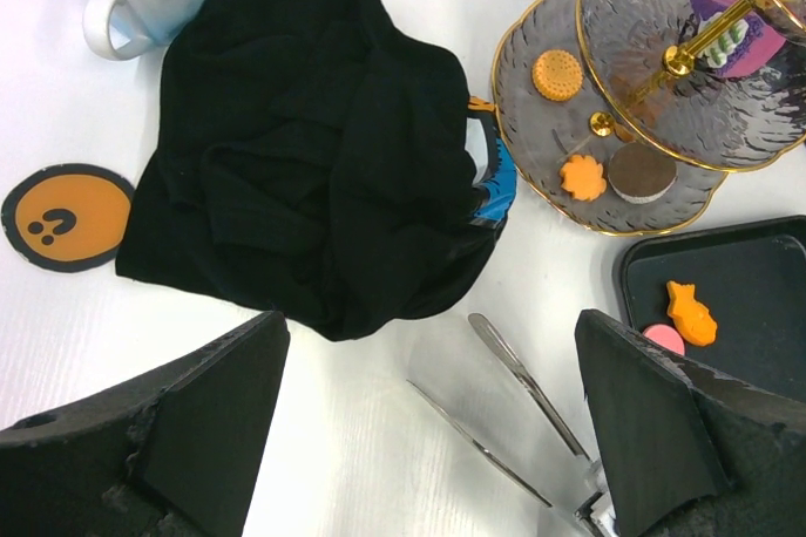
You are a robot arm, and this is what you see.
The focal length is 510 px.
- Swinging the camera left or right: which one points it more away from the round cookie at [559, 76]?
= left
- To get the white mug sliding toward the round cookie, which side of it do I hit, left or right, camera view?
= left
- If the white mug were shoved to the right across the picture, would it head toward the edge or the middle?
= the middle
